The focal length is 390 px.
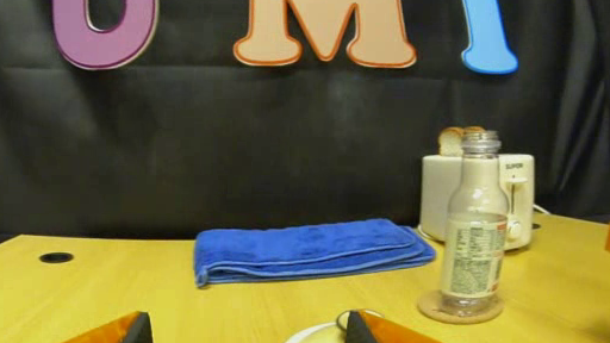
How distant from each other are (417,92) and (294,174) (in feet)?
0.950

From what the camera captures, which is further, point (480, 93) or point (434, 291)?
point (480, 93)

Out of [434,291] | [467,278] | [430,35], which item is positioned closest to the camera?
[467,278]

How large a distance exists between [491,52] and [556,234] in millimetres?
424

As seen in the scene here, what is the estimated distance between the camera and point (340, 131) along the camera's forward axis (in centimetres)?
66.8

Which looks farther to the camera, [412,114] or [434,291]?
[412,114]

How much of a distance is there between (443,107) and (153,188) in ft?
1.857

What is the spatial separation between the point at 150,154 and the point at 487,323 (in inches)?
22.69

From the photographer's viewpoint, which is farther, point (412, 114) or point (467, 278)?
point (412, 114)

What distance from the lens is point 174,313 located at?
0.346 meters

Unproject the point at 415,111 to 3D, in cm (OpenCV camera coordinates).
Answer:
(20.9, -12.4, 68.7)

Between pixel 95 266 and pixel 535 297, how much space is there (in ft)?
1.832

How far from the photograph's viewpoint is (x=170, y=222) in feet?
2.096

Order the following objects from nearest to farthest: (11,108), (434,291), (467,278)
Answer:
(467,278)
(434,291)
(11,108)

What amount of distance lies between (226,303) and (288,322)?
0.262 ft

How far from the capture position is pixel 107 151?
60.5cm

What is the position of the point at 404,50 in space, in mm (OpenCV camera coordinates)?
(193, -253, 669)

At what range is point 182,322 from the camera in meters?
0.330

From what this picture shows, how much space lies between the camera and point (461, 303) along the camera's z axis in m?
0.323

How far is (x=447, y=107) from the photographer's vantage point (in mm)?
697

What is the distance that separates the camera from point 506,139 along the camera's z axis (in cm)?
72.6

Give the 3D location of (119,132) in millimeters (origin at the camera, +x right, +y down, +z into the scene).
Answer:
(-321, -75, 605)

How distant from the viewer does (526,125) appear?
0.726m
